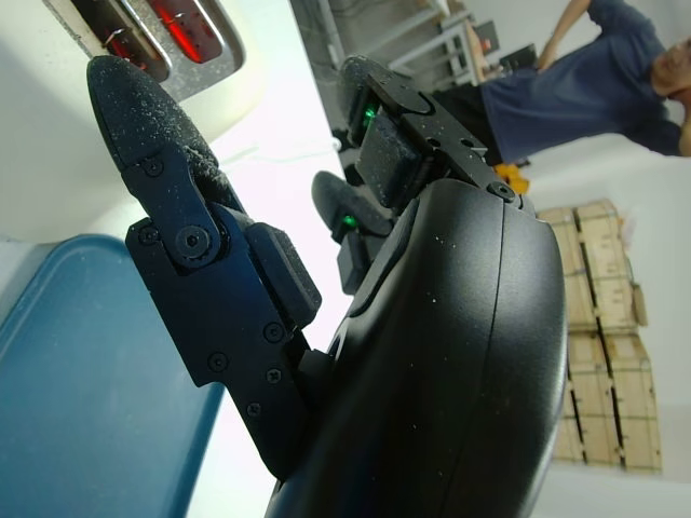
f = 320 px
Between pixel column 15, row 447 and pixel column 86, row 335, the one that comes first in depth is pixel column 15, row 447.
The depth of pixel column 613, row 316 is 8.2 ft.
The distance separating pixel column 678, row 324 and pixel column 86, row 335 is roughly 11.9 ft.
Looking through the camera, pixel column 598, row 225 is about 8.2 ft away.
